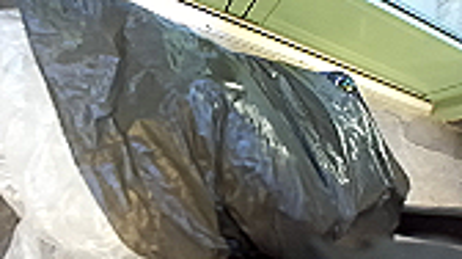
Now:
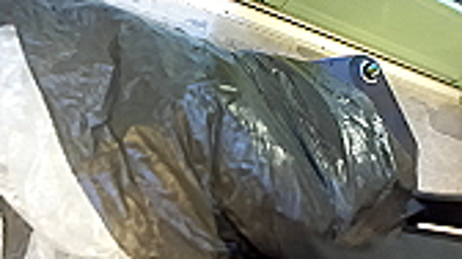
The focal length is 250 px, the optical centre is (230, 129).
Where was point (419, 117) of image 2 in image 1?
[393, 128]
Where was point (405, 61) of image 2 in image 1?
[377, 75]
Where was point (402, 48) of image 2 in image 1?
[377, 64]
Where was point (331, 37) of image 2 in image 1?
[312, 53]
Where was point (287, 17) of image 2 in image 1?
[270, 33]
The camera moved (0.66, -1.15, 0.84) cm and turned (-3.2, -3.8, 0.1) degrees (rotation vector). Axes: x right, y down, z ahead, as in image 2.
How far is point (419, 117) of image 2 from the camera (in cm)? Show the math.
Same point in image 1: (393, 128)
Lens distortion: small
Corrected for the turn = (393, 128) rotated by (3.2, 3.8, -0.1) degrees = (418, 113)
Shift in y = 113 - 117 = -4 px, too small to triangulate
Estimated depth ≈ 97.4 cm
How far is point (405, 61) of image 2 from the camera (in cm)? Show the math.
Same point in image 1: (377, 75)
Lens distortion: small
Corrected for the turn = (377, 75) rotated by (3.2, 3.8, -0.1) degrees = (402, 57)
Shift in y = 57 - 61 = -4 px, too small to triangulate
Estimated depth ≈ 95.9 cm
